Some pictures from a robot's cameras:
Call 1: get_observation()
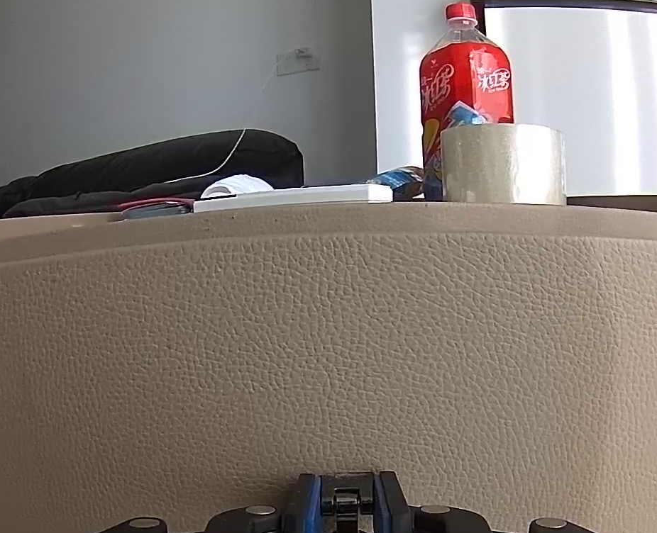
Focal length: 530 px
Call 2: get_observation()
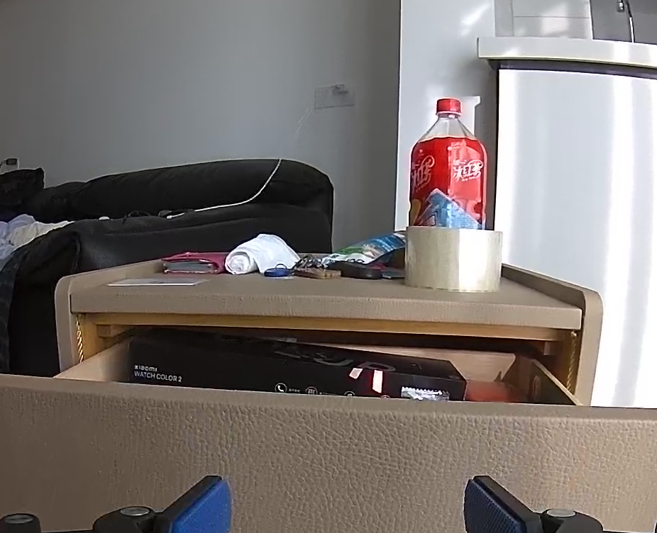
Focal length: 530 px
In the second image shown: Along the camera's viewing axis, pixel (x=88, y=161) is 268.6 cm out.
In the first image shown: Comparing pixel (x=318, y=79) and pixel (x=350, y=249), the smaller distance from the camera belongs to pixel (x=350, y=249).
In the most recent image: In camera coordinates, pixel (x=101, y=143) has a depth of 262.8 cm.
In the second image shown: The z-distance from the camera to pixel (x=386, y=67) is 186.1 cm.
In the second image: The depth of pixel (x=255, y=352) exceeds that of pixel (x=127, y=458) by 22.6 cm.
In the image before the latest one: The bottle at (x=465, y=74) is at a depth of 45.8 cm.
